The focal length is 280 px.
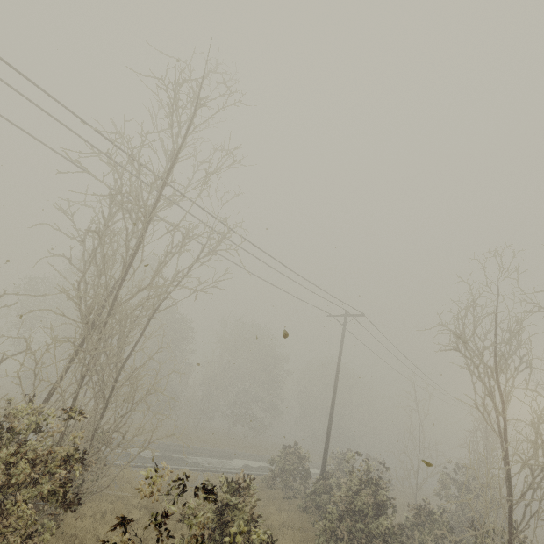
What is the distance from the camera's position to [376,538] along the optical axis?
428 inches

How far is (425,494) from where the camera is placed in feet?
110

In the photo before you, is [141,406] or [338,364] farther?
[141,406]

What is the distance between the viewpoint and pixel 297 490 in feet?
58.5

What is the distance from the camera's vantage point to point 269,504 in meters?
14.7

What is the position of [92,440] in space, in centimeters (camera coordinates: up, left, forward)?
(-525, 557, 868)

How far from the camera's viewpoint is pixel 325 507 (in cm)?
1413

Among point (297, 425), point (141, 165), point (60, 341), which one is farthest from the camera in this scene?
point (297, 425)

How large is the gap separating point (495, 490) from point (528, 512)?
104ft

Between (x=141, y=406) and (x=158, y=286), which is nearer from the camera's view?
(x=158, y=286)

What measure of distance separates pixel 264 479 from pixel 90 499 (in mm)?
11350

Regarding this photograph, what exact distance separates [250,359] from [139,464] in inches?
1056

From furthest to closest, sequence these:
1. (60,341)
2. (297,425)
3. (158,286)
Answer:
(297,425), (158,286), (60,341)

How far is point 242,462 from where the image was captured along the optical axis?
23.8m

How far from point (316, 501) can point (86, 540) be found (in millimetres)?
10976

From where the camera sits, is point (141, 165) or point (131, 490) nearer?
point (141, 165)

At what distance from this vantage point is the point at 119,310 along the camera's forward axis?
33.5ft

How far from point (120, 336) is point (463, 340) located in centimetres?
1149

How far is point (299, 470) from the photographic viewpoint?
1846cm

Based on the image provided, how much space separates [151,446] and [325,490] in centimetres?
1349
